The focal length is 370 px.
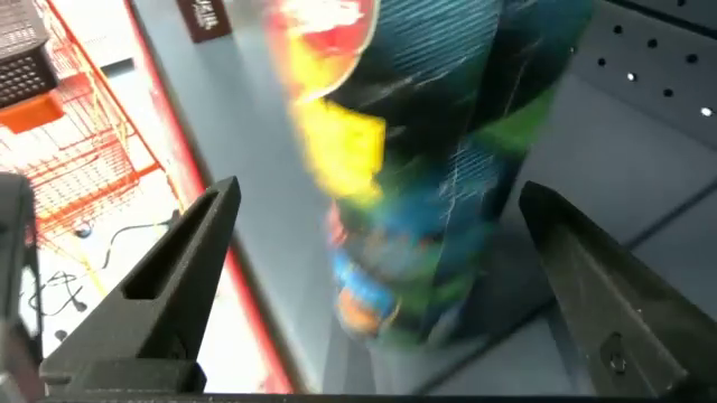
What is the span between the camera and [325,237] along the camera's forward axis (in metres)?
0.225

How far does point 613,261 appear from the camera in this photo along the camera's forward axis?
0.084 m

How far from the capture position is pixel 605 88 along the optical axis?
0.272 m

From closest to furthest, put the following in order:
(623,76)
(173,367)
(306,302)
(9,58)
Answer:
1. (173,367)
2. (306,302)
3. (623,76)
4. (9,58)

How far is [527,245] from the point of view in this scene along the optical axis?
0.703 ft

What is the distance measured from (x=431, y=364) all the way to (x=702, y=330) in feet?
0.405

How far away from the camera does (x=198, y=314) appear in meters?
0.090

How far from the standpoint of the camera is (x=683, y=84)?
0.764 feet

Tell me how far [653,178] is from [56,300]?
1520 millimetres

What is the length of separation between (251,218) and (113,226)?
1336mm

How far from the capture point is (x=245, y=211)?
24.2 cm

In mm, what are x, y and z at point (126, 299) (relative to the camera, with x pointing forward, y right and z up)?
(74, -47, -20)

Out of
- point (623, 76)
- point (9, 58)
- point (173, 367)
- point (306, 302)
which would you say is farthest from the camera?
point (9, 58)

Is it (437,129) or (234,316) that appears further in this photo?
(234,316)

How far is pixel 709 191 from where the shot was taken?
9.02 inches

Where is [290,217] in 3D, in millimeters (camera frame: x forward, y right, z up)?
(237, -43, -11)

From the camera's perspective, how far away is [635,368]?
72mm

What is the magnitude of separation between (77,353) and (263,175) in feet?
0.673

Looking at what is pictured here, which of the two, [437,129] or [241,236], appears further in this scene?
[241,236]

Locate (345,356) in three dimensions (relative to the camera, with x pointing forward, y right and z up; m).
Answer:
(0.179, -0.006, -0.077)

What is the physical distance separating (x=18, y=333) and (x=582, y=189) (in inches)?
17.14

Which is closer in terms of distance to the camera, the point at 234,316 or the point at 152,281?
the point at 152,281
